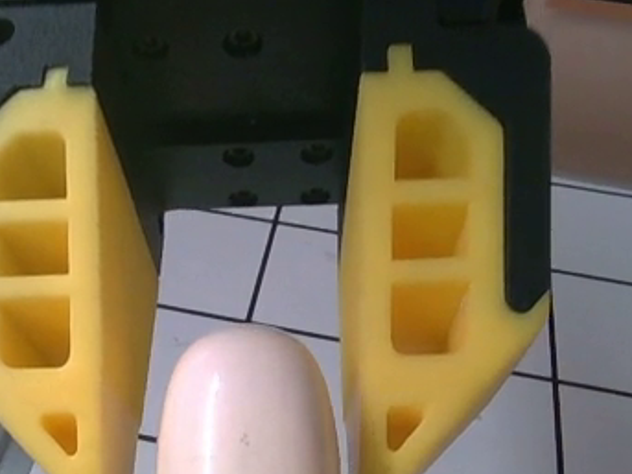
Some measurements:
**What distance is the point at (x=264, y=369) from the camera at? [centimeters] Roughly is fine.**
approximately 8 centimeters

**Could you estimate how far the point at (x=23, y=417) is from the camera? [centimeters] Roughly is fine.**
approximately 9 centimeters

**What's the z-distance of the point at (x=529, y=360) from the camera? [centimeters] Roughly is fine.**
approximately 49 centimeters

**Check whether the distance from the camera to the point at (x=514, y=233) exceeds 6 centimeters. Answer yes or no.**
yes

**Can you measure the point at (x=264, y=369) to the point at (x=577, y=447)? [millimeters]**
approximately 407 millimeters

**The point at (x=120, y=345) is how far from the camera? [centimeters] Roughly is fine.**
approximately 11 centimeters

